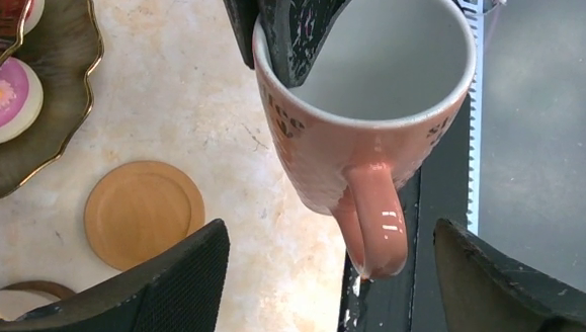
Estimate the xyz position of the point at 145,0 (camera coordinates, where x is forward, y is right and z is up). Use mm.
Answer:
(404, -131, 148)

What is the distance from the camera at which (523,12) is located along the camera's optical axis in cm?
49.6

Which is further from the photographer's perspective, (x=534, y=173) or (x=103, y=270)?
(x=534, y=173)

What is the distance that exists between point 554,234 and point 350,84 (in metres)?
0.376

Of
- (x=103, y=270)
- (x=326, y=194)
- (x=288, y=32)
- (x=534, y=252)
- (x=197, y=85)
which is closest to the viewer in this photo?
(x=288, y=32)

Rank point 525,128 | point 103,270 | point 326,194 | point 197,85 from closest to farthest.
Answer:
point 326,194 < point 103,270 < point 197,85 < point 525,128

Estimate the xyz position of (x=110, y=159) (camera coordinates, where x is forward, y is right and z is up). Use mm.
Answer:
(367, -147, 5)

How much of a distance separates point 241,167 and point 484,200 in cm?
24.4

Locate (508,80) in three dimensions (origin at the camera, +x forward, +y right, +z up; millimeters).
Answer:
(468, 240, 95)

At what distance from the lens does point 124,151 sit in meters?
0.371

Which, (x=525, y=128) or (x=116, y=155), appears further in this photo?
(x=525, y=128)

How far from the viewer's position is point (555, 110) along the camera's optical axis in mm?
474

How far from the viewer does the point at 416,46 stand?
0.154m

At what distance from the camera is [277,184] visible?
15.38 inches

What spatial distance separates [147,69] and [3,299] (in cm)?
21.3

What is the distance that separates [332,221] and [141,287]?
31.2cm

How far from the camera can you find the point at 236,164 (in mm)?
387

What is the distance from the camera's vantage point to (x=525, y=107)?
0.465m

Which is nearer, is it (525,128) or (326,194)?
(326,194)

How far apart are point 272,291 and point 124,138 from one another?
0.578 ft

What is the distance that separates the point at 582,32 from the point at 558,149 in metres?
0.165

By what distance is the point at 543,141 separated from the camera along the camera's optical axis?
0.460 metres

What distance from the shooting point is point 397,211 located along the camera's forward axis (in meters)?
0.127
